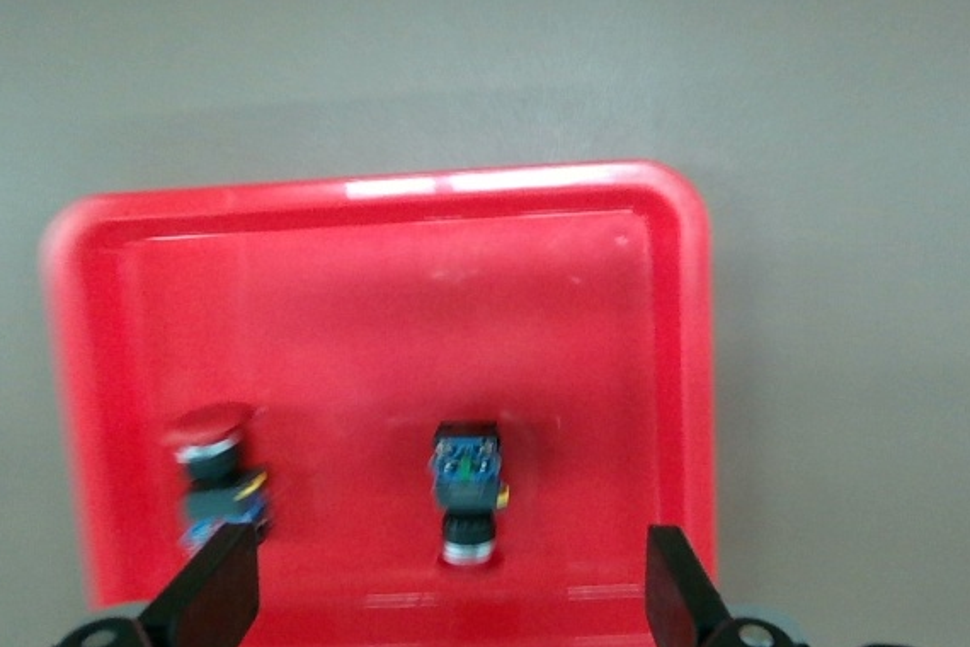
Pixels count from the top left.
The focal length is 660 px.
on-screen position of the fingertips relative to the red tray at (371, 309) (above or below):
below
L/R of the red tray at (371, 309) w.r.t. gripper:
left
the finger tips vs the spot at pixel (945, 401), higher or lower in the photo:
lower
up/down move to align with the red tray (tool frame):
3.4 centimeters up
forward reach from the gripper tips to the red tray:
20.5 centimeters
